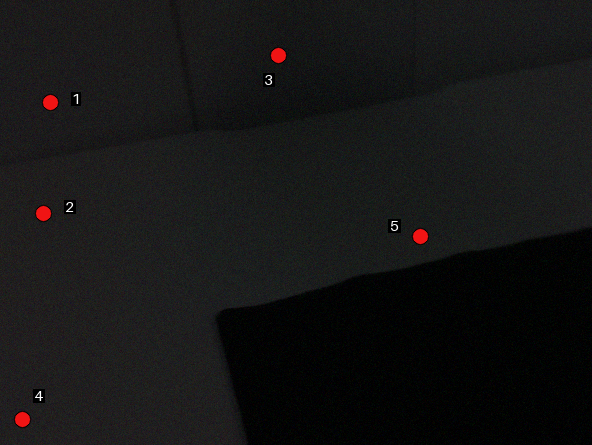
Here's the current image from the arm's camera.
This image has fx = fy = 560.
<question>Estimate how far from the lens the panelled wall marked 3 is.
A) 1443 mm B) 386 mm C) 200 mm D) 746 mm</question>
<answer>D) 746 mm</answer>
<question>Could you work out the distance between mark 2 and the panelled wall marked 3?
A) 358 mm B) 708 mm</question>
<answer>A) 358 mm</answer>
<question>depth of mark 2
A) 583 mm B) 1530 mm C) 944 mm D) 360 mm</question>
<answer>A) 583 mm</answer>
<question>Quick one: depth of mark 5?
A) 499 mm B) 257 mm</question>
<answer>A) 499 mm</answer>
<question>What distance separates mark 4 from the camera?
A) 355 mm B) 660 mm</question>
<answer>A) 355 mm</answer>
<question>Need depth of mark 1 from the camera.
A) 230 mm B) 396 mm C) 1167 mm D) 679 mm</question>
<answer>D) 679 mm</answer>
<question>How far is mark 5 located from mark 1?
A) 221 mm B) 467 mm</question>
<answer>B) 467 mm</answer>
